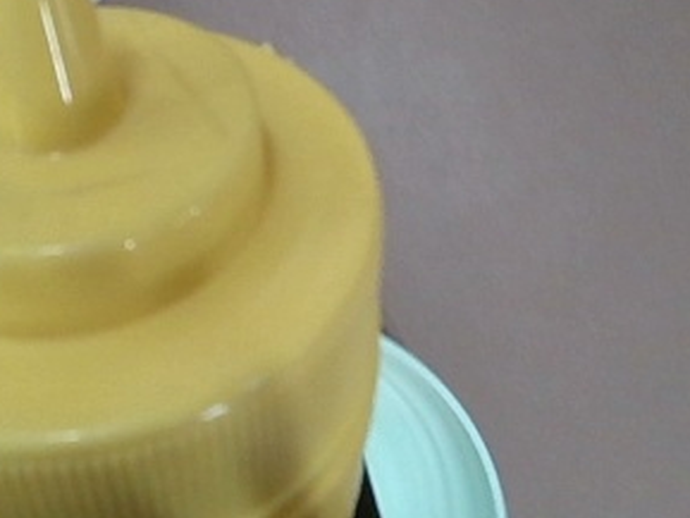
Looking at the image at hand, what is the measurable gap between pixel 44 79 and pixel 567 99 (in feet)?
0.937

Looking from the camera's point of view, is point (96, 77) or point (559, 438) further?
point (559, 438)

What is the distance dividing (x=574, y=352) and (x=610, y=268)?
3.4 centimetres

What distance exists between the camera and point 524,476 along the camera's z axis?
376 millimetres

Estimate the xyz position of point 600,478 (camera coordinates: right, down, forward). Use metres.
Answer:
(0.098, 0.084, 0.383)

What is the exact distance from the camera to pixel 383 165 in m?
0.334

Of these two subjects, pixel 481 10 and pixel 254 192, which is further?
pixel 481 10

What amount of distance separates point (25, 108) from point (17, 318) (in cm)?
1.9

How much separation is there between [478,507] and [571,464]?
0.048 metres

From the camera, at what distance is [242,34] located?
31.2 cm

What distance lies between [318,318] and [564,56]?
0.277 meters

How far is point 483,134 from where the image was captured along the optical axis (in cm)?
33.7

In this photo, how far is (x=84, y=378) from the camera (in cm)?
7.6

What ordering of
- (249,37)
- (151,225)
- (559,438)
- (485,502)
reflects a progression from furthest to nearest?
1. (559,438)
2. (485,502)
3. (249,37)
4. (151,225)

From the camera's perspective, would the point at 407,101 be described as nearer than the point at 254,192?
No

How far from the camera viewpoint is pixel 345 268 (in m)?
0.085

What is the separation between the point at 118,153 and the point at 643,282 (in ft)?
1.025

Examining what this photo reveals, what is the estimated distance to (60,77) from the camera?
79 millimetres

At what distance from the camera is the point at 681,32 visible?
341mm

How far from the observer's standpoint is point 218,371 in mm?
77

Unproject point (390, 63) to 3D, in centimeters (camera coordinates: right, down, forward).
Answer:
(1.6, -6.9, 32.4)

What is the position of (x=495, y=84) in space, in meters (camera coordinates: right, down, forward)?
(0.053, -0.063, 0.334)

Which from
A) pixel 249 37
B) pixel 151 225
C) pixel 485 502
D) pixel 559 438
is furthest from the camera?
pixel 559 438
